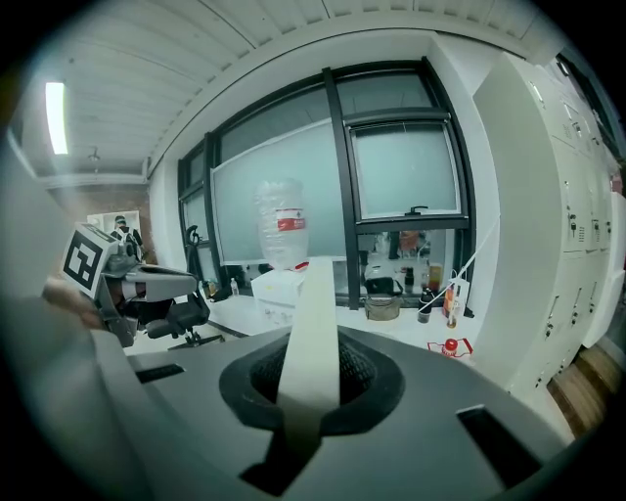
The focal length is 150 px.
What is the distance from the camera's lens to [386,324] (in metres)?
0.92

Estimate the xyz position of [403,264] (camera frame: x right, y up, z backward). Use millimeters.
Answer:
(815, -122, -1237)

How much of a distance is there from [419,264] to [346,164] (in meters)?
1.06

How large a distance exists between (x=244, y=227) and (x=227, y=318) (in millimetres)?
1057

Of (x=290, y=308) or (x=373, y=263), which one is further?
(x=373, y=263)

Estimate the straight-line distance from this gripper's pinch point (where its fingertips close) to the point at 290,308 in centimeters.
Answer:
61.2

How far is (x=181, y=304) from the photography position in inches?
43.13

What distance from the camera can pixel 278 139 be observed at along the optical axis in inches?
47.55

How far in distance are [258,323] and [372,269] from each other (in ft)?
3.89

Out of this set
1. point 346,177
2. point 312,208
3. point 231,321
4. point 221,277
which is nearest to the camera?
point 346,177

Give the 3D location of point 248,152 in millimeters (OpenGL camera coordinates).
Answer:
(-719, 1084, -1356)

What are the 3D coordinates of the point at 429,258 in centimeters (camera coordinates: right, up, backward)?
(103.2, -6.6, -113.0)

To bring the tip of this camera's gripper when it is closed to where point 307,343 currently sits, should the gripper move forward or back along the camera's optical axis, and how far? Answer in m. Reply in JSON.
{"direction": "back", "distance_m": 0.038}

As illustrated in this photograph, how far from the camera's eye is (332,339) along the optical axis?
7.1 cm

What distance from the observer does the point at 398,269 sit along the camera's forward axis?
1263 millimetres

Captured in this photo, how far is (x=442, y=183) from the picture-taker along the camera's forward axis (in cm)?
83.1

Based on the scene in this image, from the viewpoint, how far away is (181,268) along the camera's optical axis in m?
2.02

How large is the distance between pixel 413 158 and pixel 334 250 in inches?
37.89

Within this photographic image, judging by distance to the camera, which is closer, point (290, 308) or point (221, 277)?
point (290, 308)

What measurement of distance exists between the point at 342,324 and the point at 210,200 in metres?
2.08

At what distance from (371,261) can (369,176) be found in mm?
731

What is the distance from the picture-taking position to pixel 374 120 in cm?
84.3

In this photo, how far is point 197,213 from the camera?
1.85m

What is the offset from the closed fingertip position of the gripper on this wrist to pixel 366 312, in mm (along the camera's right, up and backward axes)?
(388, -401, -910)

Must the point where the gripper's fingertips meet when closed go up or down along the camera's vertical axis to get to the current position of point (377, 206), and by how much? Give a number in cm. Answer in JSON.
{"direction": "up", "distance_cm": 38.9}

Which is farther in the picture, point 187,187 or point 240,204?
point 187,187

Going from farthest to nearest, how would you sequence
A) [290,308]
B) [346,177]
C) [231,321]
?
[231,321], [346,177], [290,308]
